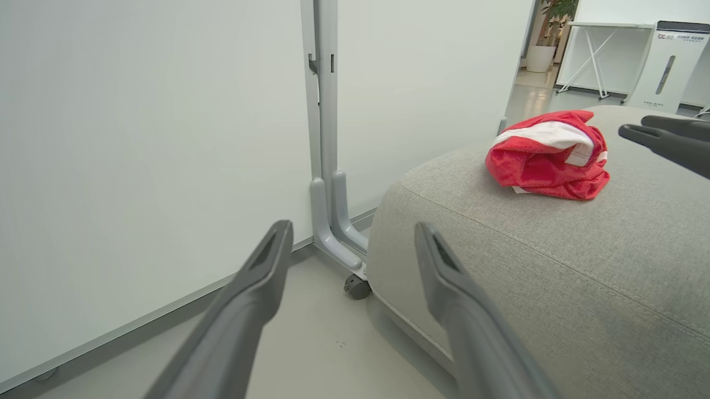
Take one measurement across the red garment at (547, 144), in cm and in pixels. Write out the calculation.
Real size ≈ 10.3 cm
Endpoints: (547, 113), (547, 195)
Size in the image = 195 - 113 = 82 px
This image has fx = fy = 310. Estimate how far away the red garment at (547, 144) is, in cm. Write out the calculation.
Depth = focal length × real size / size in the image = 310 × 10.3 / 82 = 38.9 cm
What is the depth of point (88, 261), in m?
0.465
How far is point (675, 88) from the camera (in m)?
2.229
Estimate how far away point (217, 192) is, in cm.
57.1
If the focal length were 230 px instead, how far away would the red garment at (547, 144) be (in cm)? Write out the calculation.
Depth = focal length × real size / size in the image = 230 × 10.3 / 82 = 28.9 cm
